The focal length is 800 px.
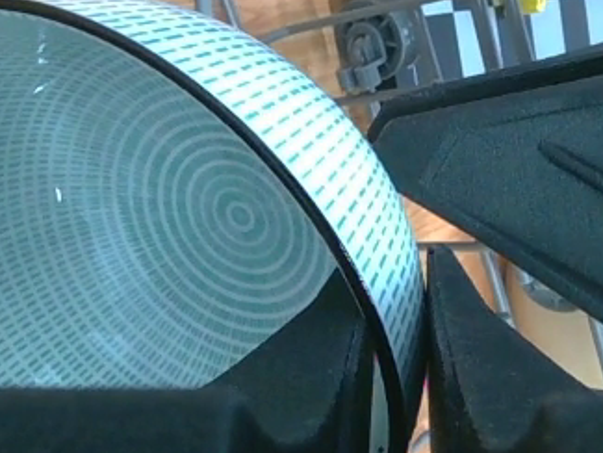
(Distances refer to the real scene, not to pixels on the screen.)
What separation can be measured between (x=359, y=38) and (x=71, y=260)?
14.7 centimetres

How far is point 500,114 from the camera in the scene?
152 mm

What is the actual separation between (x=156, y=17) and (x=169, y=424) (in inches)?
3.50

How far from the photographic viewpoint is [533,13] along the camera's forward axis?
1.256 ft

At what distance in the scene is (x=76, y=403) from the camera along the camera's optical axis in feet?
0.12

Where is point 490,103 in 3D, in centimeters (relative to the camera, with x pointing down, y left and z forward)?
(-2.4, -3.7, 15.3)

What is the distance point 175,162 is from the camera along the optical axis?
0.501 ft

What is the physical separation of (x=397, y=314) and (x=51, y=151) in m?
0.08

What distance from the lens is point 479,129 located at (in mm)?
153

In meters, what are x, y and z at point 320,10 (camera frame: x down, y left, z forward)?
(-0.082, -0.008, 0.299)

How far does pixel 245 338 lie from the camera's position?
0.17 metres

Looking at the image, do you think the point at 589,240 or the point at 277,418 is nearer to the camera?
the point at 277,418

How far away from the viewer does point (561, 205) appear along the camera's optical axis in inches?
6.08

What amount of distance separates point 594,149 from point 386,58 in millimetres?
141

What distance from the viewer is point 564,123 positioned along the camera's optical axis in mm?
150

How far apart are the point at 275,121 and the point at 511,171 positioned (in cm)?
6.6

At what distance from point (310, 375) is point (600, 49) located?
5.00 inches

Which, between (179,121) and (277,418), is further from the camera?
(179,121)

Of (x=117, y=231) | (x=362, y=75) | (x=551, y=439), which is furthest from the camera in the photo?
(x=362, y=75)

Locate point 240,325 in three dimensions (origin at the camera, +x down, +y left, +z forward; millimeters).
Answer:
(19, 11, 165)

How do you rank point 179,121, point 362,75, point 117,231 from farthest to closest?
point 362,75, point 117,231, point 179,121

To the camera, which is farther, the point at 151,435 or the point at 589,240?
the point at 589,240

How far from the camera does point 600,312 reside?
0.16m
